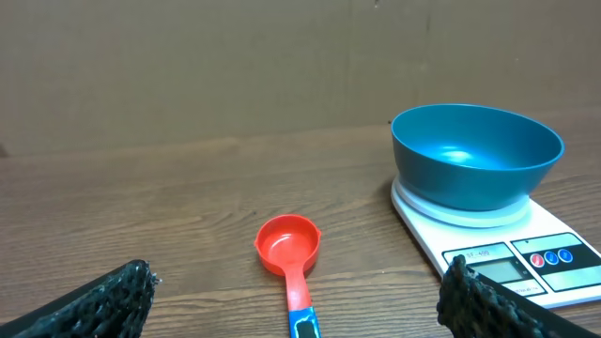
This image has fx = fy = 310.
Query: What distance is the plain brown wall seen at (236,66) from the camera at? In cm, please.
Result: 55.0 cm
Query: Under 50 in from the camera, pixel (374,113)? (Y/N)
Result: Y
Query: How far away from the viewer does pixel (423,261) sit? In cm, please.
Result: 31.4 cm
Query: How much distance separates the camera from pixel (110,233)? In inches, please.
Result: 14.8 in
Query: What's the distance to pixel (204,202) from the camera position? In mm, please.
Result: 423 mm
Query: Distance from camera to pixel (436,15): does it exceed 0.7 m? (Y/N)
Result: N
